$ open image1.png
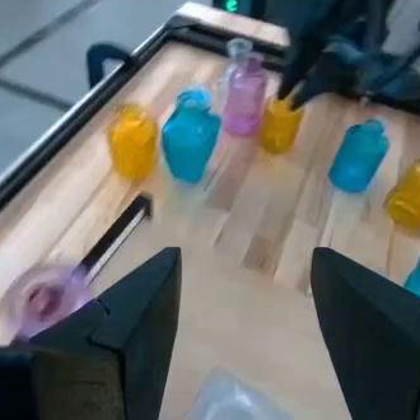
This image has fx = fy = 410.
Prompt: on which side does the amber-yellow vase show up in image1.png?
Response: Left.

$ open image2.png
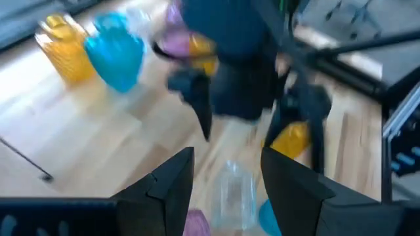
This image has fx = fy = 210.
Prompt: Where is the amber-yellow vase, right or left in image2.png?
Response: Left.

